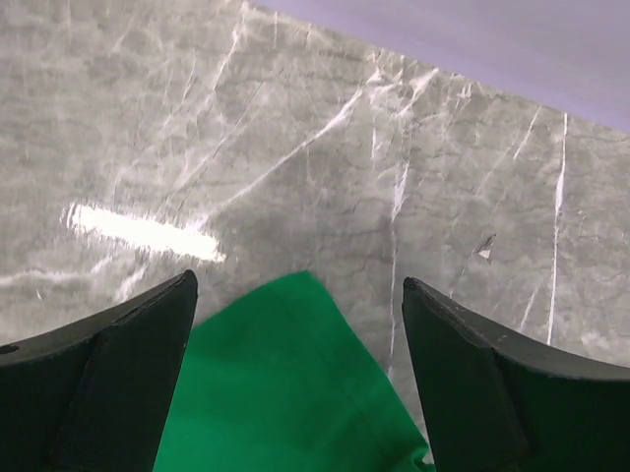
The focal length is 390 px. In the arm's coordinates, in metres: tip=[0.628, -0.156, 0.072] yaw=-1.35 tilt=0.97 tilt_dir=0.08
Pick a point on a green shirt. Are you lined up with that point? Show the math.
Green shirt: pixel (281, 392)
Where the gripper would land if lowered straight down: (283, 279)
Offset right in the image: about 0.000 m
Offset up in the image: about -0.057 m
Image right, in the arm's axes = (cos(yaw), sin(yaw)) = (cos(-1.35), sin(-1.35)) = (0.219, -0.976)
Image up, in the arm's axes = (-sin(yaw), cos(yaw)) = (0.976, 0.219)
Move = offset right * image right + offset up * image up = 0.000 * (0.219, -0.976) + (-0.057) * (0.976, 0.219) = (-0.056, -0.012) m
Target = tip + move = (0.628, -0.156) + (-0.056, -0.012) = (0.572, -0.168) m
Distance to move = sqrt((-0.056)^2 + (-0.012)^2) = 0.057 m
Lined up (within 0.02 m)? 0.057 >= 0.02, so no
